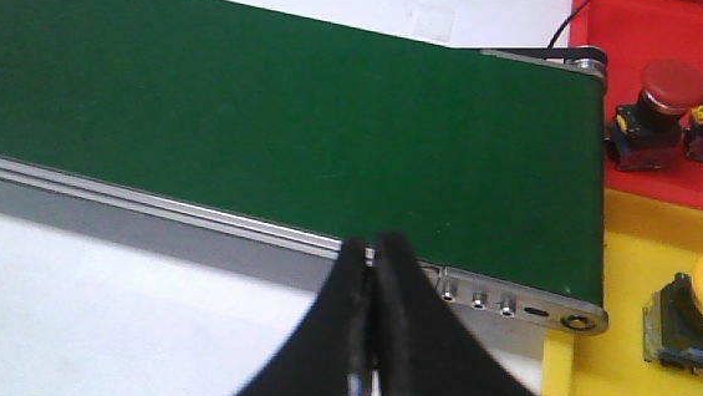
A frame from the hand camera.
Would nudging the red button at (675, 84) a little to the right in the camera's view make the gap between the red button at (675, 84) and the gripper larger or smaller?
Larger
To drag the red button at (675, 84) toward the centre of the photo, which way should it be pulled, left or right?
Left
